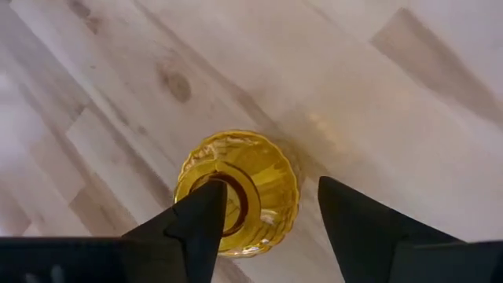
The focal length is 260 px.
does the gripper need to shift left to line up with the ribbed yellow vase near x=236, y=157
Yes
